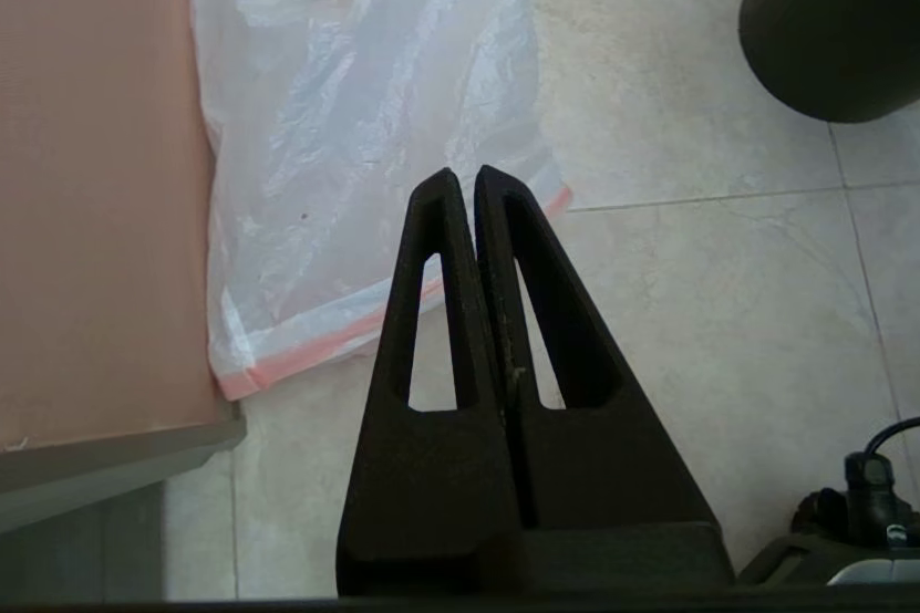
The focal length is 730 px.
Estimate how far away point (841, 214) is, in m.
0.705
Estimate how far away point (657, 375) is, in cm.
67.1
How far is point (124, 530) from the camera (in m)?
0.659
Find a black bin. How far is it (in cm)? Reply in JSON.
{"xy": [828, 39], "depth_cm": 62.9}
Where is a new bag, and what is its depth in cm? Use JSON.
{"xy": [363, 125], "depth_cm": 58.3}
